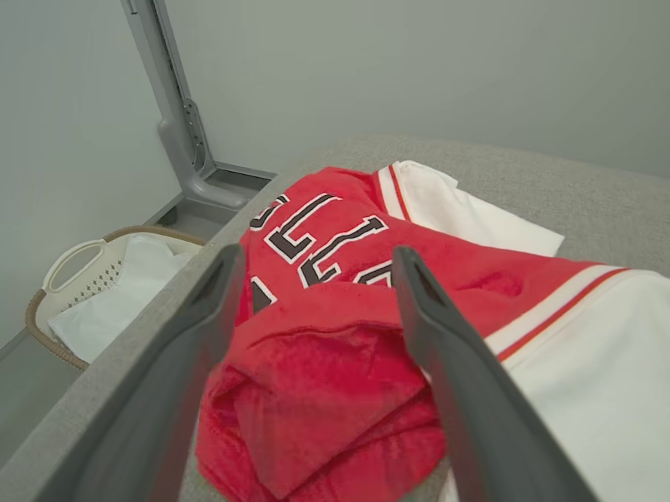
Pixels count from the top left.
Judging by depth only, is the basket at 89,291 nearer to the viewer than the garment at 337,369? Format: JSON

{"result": false}

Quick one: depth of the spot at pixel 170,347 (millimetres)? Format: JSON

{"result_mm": 68}

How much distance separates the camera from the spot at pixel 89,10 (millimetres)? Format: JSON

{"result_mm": 508}

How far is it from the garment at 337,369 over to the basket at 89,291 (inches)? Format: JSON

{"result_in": 23.6}

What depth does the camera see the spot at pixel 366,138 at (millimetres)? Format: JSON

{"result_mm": 401}

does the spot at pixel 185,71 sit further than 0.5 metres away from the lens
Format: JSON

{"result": true}

